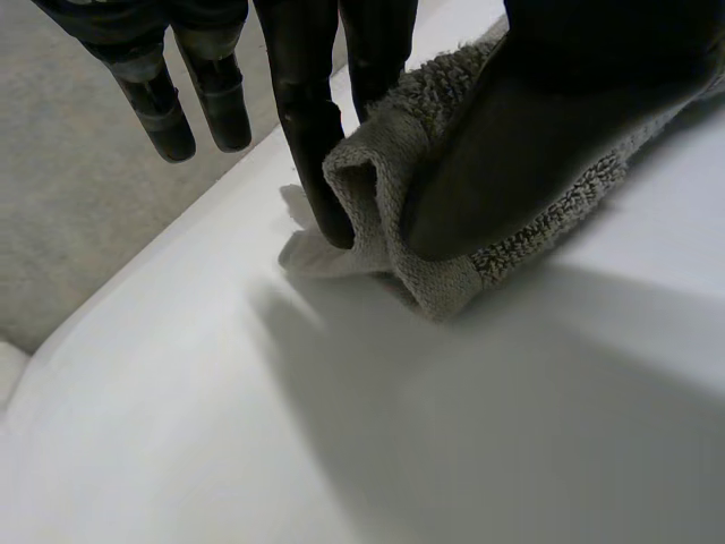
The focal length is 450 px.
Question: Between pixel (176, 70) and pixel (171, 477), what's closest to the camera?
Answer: pixel (171, 477)

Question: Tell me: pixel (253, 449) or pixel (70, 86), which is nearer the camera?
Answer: pixel (253, 449)

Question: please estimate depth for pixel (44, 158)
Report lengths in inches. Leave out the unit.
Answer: 20.2

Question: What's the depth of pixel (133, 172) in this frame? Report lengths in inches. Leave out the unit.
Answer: 21.9

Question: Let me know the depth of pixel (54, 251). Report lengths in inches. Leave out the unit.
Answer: 21.3

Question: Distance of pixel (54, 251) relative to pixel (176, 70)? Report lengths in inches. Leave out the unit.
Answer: 10.5

